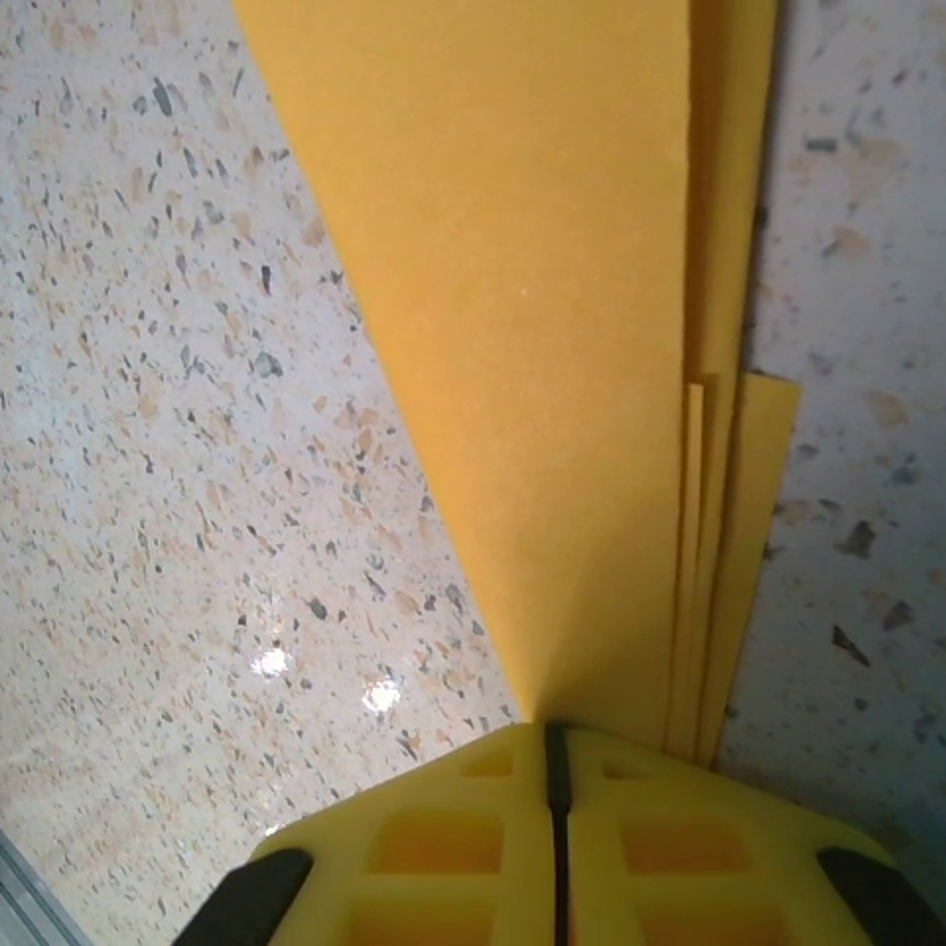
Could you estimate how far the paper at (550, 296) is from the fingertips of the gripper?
56 millimetres
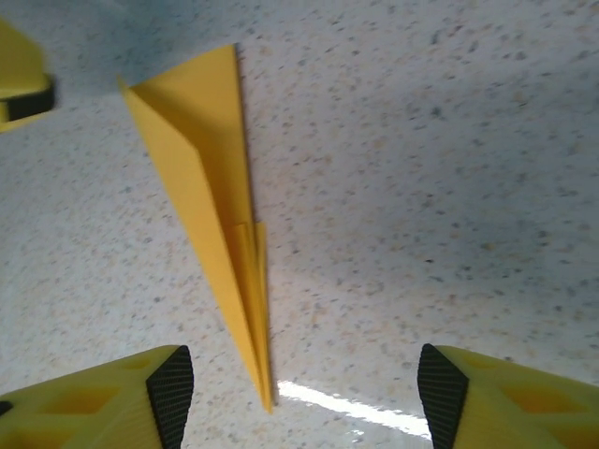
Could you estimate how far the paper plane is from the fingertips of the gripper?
120 millimetres
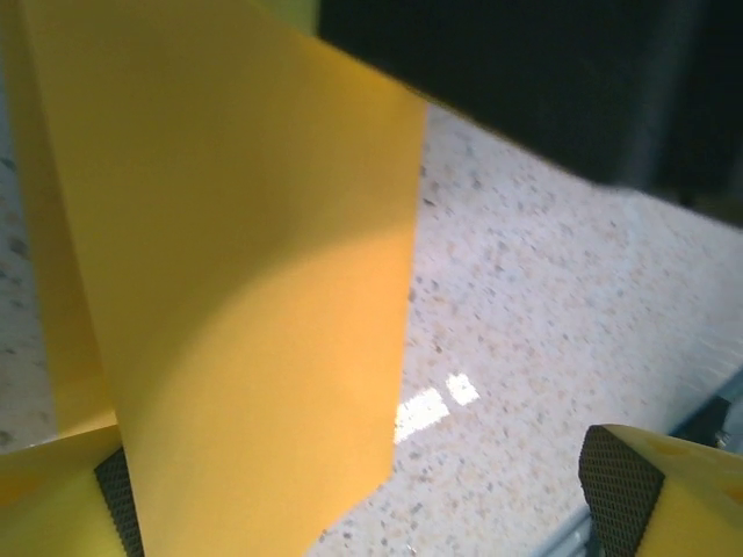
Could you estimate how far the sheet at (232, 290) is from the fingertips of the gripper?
47 millimetres
